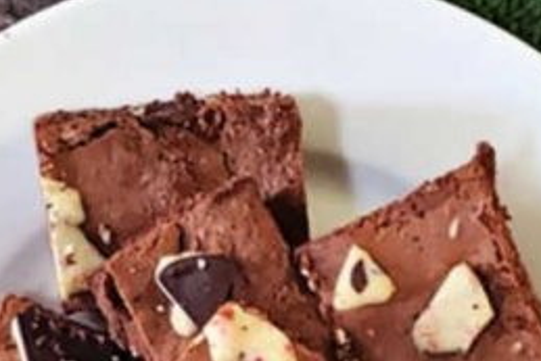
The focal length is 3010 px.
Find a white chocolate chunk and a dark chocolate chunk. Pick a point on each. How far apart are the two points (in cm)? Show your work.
White chocolate chunk: at (67, 236), depth ≈ 63.6 cm
Dark chocolate chunk: at (69, 347), depth ≈ 64.1 cm
Gap across the image ≈ 2.3 cm
Depth gap = 64.1 - 63.6 = 0.5 cm
Distance = sqrt(gap across the image^2 + depth gap^2) = sqrt(2.3^2 + 0.5^2) = 2.4 cm
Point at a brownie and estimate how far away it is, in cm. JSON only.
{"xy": [439, 316], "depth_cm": 62.3}
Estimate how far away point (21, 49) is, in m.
0.64
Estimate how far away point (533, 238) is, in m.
0.65
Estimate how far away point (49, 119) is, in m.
0.64
